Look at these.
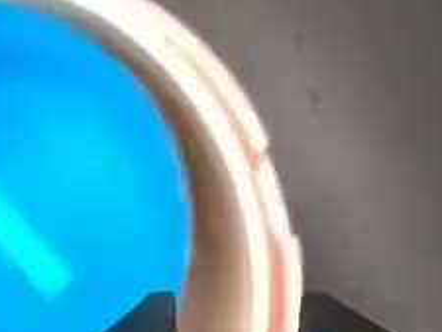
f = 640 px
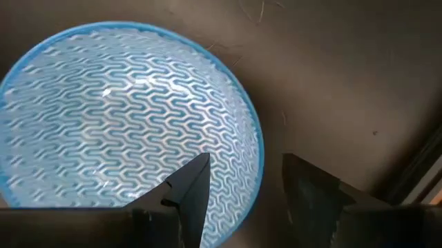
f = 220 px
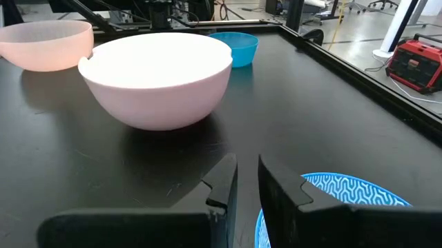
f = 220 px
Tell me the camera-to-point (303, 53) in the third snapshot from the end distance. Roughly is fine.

~290mm

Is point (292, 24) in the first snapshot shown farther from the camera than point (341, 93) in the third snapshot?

No

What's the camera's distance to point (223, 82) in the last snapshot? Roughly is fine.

~274mm

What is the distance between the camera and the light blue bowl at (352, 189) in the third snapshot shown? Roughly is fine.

~216mm

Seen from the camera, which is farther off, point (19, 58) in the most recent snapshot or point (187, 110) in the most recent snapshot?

Point (19, 58) in the most recent snapshot

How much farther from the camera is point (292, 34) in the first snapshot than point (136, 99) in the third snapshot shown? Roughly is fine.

61mm

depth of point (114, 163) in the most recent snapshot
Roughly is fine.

~265mm

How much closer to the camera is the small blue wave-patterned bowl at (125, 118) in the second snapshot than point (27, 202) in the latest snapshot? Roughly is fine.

75mm

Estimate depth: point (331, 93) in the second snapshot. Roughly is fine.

~180mm

